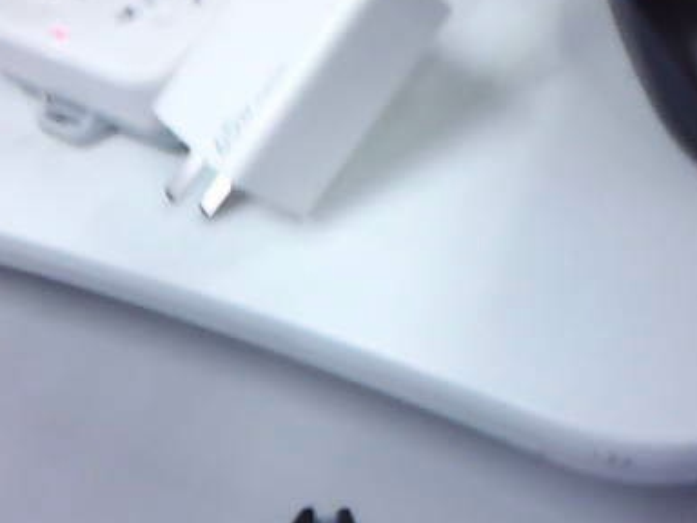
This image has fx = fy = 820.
What's the difference between how far the spot at column 512, row 462 is and how far the spot at column 285, row 40 is from the camera? A rough figure will do. Answer in a sentence.
Answer: The range offset of the spot at column 512, row 462 beyond the spot at column 285, row 40 is 3 centimeters.
What's the difference between how far the spot at column 120, row 489 is and how far the spot at column 407, row 64 is from the camera? A rough figure will do. Answer in a sentence.
Answer: The range offset of the spot at column 120, row 489 beyond the spot at column 407, row 64 is 4 centimeters.
What's the difference between how far the spot at column 274, row 275 is and how far the spot at column 657, row 300 is from the camera? A rough figure will do. Answer in a sentence.
Answer: The range offset of the spot at column 274, row 275 beyond the spot at column 657, row 300 is 3 centimeters.
Tell me how far into the scene the spot at column 672, row 251 sits, measured from the camera. A rough figure will do. Answer in a sentence.
Answer: The estimated depth of the spot at column 672, row 251 from the camera is 19 centimeters.
If I drew a straight line from the spot at column 285, row 40 to the spot at column 672, row 251, how long would it be? A rough figure will do. Answer in a sentence.
Answer: distance from the spot at column 285, row 40 to the spot at column 672, row 251 is roughly 10 centimeters
Please estimate how far the spot at column 120, row 489 lies from the spot at column 407, row 64. A rough figure will do. Answer in a sentence.
Answer: Measured in 3D, the distance from the spot at column 120, row 489 to the spot at column 407, row 64 is 14 centimeters.
How far is the spot at column 274, row 275 away from the spot at column 657, row 300? A rough figure will do. Answer in a sentence.
Answer: The real-world distance between the spot at column 274, row 275 and the spot at column 657, row 300 is approximately 9 centimeters.
